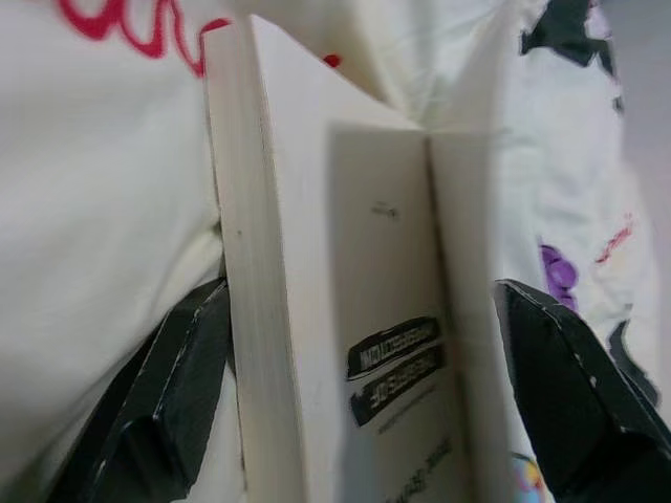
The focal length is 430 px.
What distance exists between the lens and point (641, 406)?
0.221 feet

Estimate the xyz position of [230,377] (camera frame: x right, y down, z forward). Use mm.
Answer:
(-26, 31, 102)

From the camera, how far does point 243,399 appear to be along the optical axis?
101mm

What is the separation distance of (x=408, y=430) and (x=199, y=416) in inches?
2.71

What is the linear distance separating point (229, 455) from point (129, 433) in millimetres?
42

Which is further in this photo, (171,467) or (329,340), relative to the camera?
(329,340)

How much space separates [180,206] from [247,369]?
4.0 centimetres

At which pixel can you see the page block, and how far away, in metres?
(316, 347), 0.100 metres

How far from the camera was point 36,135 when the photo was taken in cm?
6.8

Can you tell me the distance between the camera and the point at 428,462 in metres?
0.131

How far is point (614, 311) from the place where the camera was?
0.473m

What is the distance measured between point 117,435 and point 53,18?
0.227 ft

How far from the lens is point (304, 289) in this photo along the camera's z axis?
0.324 ft

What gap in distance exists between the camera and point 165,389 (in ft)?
0.227

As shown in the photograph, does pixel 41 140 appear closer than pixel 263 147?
Yes

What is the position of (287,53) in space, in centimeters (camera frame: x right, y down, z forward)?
(-1.3, -4.8, 10.3)

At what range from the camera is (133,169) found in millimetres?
80
